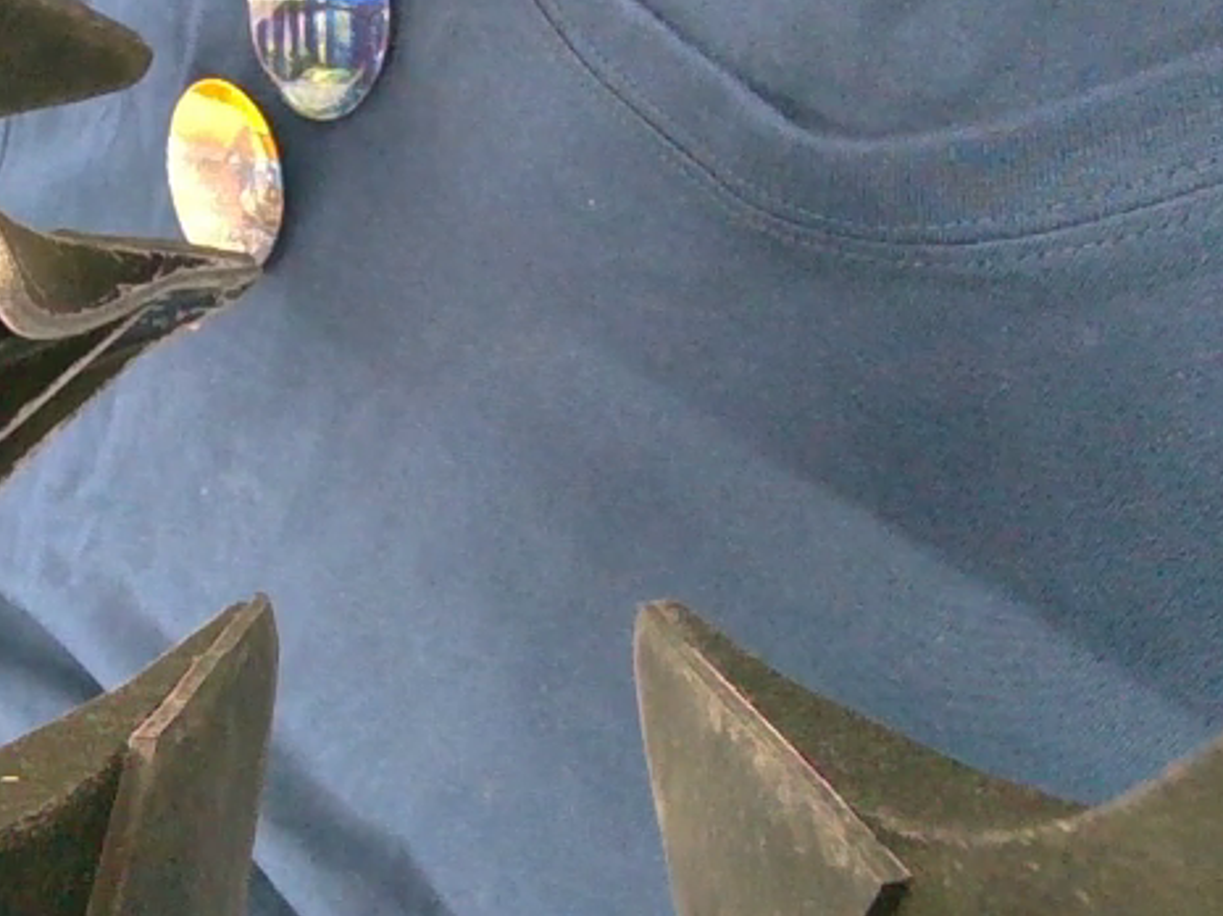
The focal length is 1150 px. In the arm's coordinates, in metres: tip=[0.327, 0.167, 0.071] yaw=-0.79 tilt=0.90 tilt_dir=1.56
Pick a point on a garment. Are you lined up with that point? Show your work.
Garment: at (913, 288)
Where the gripper would land if it went straight down: (692, 507)
Error right in the picture ~ 0.035 m
Error up in the picture ~ 0.040 m
Picture right, in the arm's axes = (cos(yaw), sin(yaw)) = (cos(-0.79), sin(-0.79)) = (0.704, -0.710)
Picture up, in the arm's axes = (-sin(yaw), cos(yaw)) = (0.710, 0.704)
Move = error right * picture right + error up * picture up = 0.035 * (0.704, -0.710) + 0.040 * (0.710, 0.704) = (0.053, 0.003) m
Goal = tip + move = (0.327, 0.167) + (0.053, 0.003) = (0.380, 0.170) m
Distance to move = sqrt(0.053**2 + 0.003**2) = 0.053 m
Lined up (within 0.02 m)? 0.053 >= 0.02, so no
